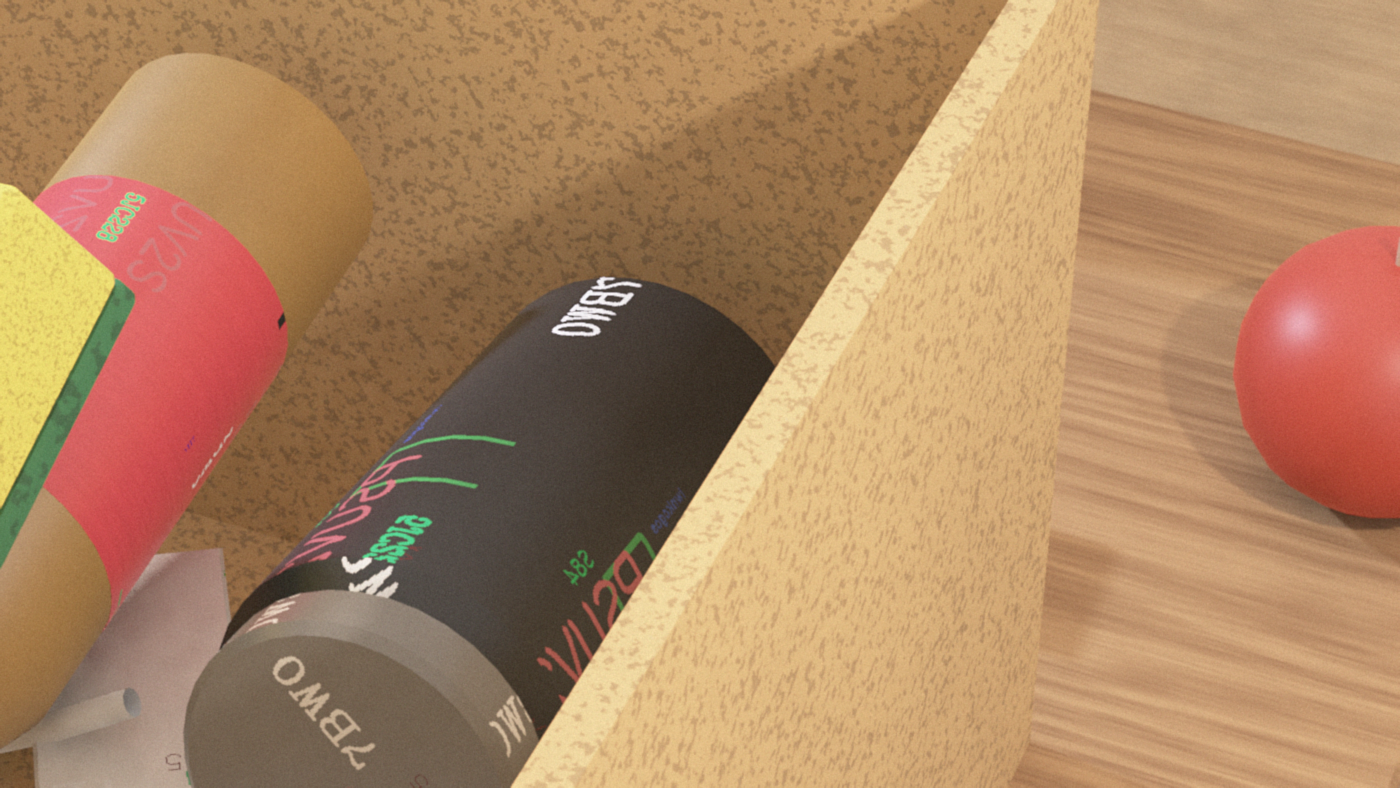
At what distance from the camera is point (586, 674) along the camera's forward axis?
1.987 ft

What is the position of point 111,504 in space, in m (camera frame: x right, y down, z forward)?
(-0.111, 0.021, 0.753)

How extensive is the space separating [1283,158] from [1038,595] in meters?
0.249

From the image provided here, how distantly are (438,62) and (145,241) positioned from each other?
92 mm

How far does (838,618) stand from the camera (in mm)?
711

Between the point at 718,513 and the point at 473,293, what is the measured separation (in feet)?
0.836

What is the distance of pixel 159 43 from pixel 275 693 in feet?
0.694

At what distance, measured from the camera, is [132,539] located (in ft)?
2.494

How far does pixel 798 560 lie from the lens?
67.4 cm

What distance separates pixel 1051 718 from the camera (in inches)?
35.99

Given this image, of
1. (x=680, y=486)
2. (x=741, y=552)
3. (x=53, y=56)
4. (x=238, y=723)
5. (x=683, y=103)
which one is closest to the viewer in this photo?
(x=741, y=552)

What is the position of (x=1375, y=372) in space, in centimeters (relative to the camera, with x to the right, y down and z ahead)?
(15.6, -0.5, 92.6)

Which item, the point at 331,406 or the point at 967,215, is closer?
the point at 967,215

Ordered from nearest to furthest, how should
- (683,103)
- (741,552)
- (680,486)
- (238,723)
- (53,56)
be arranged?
(741,552), (238,723), (680,486), (683,103), (53,56)

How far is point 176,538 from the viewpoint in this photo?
3.126 feet

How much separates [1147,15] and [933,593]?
6.441 feet

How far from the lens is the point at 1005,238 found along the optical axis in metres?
0.757

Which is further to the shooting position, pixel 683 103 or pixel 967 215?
pixel 683 103

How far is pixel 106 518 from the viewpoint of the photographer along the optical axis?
2.467ft

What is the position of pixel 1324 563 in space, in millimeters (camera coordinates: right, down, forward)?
(149, 41, 956)

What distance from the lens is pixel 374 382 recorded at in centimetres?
90.9

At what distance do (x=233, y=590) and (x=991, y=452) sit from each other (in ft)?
0.737
